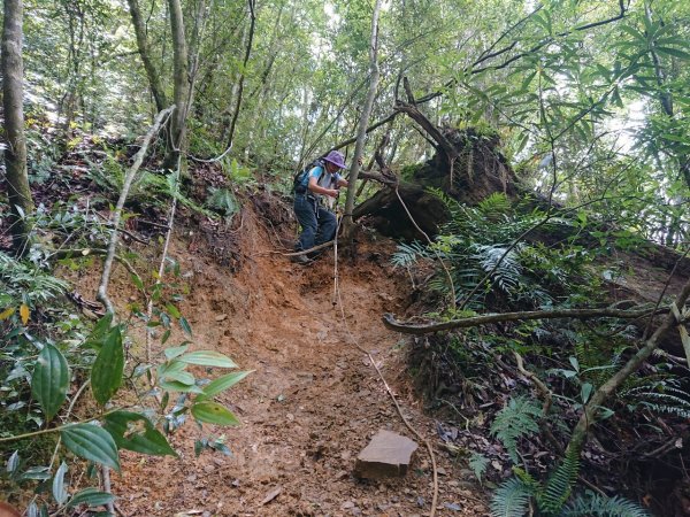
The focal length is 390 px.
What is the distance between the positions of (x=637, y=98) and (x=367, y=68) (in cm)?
582

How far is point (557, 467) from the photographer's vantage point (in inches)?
92.3

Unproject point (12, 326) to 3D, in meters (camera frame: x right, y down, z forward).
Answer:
(-1.90, 0.39, 2.23)

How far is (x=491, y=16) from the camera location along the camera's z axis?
8.51m

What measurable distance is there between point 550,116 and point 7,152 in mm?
3962

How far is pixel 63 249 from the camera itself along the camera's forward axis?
2709mm

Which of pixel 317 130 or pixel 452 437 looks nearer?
pixel 452 437

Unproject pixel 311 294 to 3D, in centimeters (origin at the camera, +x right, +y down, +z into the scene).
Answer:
(-50, 53, 571)

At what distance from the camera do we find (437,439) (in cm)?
292

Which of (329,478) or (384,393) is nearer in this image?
(329,478)

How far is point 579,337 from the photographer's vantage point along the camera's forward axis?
324cm

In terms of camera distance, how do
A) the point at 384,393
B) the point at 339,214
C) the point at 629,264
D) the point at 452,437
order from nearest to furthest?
the point at 452,437 < the point at 384,393 < the point at 629,264 < the point at 339,214

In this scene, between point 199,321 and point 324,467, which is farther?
point 199,321

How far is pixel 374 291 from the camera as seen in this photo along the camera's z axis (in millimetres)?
5367

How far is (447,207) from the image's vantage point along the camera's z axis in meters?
5.45

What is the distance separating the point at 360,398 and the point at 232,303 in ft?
6.21

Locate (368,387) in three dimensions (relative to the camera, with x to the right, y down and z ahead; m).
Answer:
(0.22, 1.20, 3.64)

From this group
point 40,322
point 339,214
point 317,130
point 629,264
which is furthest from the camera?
point 317,130

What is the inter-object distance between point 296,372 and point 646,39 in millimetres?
4019

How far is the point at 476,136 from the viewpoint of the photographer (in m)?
6.05

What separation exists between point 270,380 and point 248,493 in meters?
1.43

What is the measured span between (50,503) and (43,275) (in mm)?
1295

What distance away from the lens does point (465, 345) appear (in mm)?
3396
